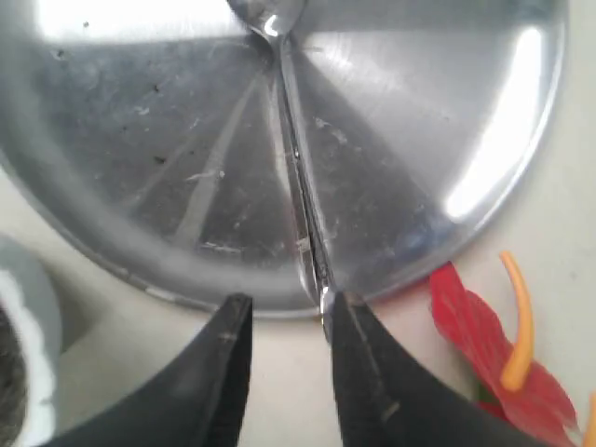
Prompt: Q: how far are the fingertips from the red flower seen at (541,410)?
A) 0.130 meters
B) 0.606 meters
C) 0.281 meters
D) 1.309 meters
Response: A) 0.130 meters

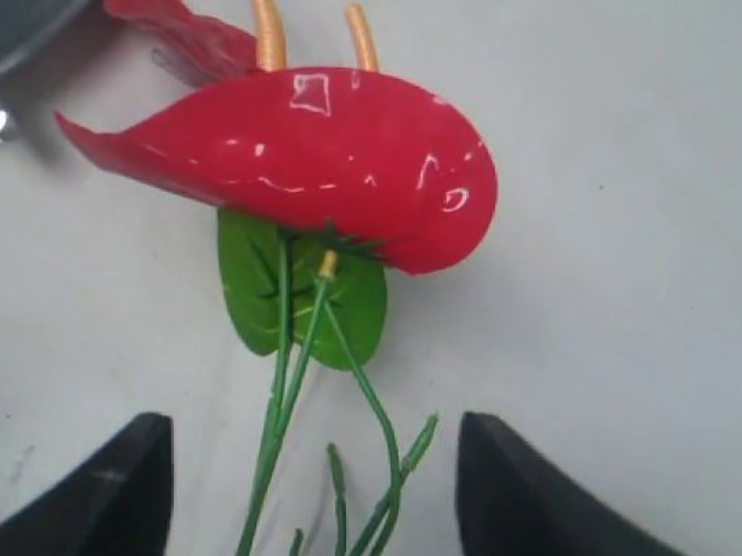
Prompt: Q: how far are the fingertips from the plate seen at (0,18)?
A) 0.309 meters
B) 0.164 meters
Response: B) 0.164 meters

